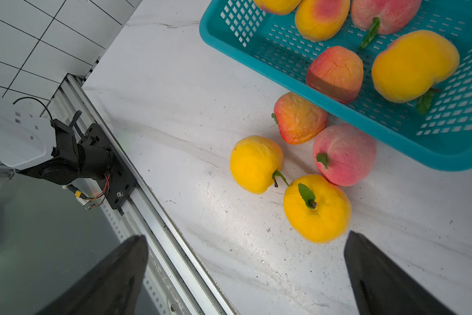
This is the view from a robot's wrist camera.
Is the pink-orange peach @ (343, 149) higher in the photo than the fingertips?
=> yes
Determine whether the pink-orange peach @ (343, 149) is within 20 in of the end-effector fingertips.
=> yes
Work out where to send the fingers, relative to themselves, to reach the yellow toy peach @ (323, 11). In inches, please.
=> right 4.2 in, up 3.7 in, forward 10.5 in
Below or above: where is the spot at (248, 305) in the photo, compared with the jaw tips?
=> below
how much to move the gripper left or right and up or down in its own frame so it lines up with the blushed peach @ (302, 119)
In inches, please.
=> right 2.9 in, down 1.0 in
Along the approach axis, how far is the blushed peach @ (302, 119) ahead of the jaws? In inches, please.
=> 7.5 in
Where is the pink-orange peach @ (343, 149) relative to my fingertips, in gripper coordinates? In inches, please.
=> right 4.5 in, down 1.6 in, forward 5.7 in
